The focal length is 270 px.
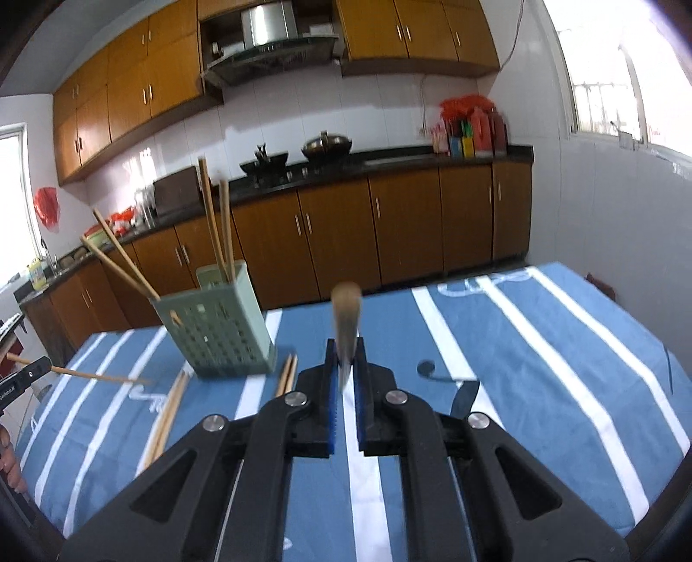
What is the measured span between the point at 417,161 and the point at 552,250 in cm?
110.6

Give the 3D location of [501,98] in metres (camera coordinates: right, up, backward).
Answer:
(1.181, 1.386, -1.380)

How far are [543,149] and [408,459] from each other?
1940 mm

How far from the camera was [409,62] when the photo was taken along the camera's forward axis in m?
1.28

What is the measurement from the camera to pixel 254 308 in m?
0.33

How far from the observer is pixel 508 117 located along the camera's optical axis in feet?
4.60

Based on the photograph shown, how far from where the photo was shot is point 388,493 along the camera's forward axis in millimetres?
177

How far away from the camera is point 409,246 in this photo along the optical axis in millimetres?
1550

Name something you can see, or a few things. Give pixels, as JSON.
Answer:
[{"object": "chopstick", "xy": [346, 320]}]

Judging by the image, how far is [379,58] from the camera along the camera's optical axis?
3.929ft

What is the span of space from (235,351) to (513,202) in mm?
1839

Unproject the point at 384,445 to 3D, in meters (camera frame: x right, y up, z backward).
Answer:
(0.012, -0.048, -0.067)

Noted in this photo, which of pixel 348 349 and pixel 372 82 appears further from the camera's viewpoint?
pixel 372 82

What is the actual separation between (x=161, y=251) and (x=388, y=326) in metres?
1.55

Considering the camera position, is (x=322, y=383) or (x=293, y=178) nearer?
(x=322, y=383)

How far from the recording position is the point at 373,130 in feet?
5.66

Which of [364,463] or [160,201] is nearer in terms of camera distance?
[364,463]

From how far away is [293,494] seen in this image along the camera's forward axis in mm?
185
